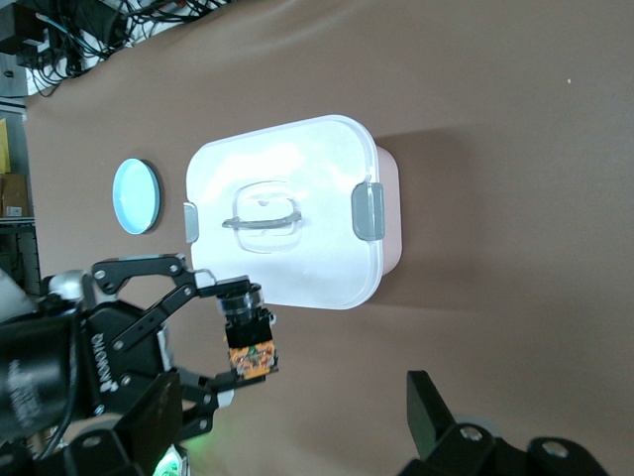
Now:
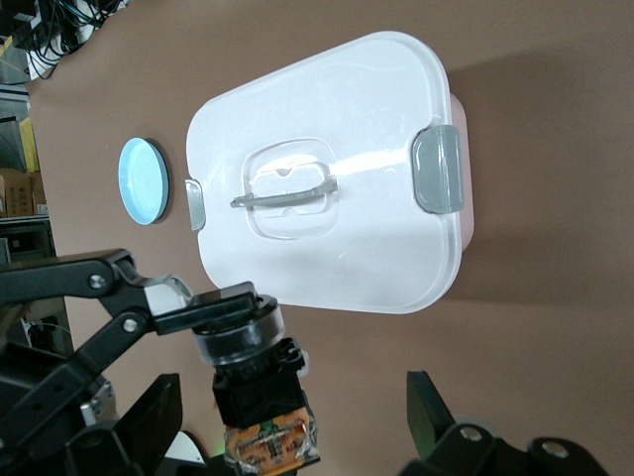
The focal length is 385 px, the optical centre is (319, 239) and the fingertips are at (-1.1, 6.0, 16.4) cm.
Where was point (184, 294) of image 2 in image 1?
[213, 278]
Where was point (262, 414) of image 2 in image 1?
[250, 341]
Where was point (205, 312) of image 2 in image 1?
[224, 288]
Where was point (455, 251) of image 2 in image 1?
[378, 266]
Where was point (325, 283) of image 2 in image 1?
[289, 286]
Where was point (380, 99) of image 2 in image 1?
[333, 160]
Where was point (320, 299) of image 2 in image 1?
[284, 298]
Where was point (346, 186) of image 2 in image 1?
[307, 217]
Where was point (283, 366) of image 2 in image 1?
[262, 317]
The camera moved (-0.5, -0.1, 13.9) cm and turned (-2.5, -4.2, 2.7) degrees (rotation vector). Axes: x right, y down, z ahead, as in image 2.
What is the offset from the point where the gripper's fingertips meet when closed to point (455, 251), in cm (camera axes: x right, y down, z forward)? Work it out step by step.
Match in image 1: (378, 266)
Lens distortion: small
Without the rotation = (378, 266) rotated by (2.5, 4.2, -2.7) degrees = (408, 246)
Parallax in x = 408 - 455 = -47 px
Pixels from centre = 408 - 319 = 89 px
Depth = (focal length × move right - pixels from centre × move ahead) / parallax = (385 × (-0.5) - 89 × 13.9) / (-47) = (-192.5 - 1237.1) / (-47) = -1429.6 / (-47) = 30.4 cm
Right of the camera = (x - centre x) × depth / focal length = (455 - 319) × 30.4 / 385 = 10.7 cm
Down from the camera = (y - centre y) × depth / focal length = (251 - 239) × 30.4 / 385 = 0.9 cm
Offset = (right, down, depth) - fingertips = (10.7, 0.9, 30.4) - (-1.1, 6.0, 16.4) = (11.8, -5.1, 14.0) cm
Between the fingers? no
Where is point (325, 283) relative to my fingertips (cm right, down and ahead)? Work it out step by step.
Match in image 1: (289, 286)
Lens distortion: small
Without the rotation = (289, 286) rotated by (2.5, 4.2, -2.7) degrees = (319, 270)
Parallax in y = 270 - 283 = -13 px
Pixels from centre = 270 - 239 = 31 px
Depth = (focal length × move down - pixels from centre × move ahead) / parallax = (385 × (-0.1) - 31 × 13.9) / (-13) = (-38.5 - 430.9) / (-13) = -469.4 / (-13) = 36.1 cm
Right of the camera = (x - centre x) × depth / focal length = (325 - 319) × 36.1 / 385 = 0.6 cm
Down from the camera = (y - centre y) × depth / focal length = (283 - 239) × 36.1 / 385 = 4.1 cm
Offset = (right, down, depth) - fingertips = (0.6, 4.1, 36.1) - (-1.1, 6.0, 16.4) = (1.7, -1.9, 19.7) cm
Between the fingers? no
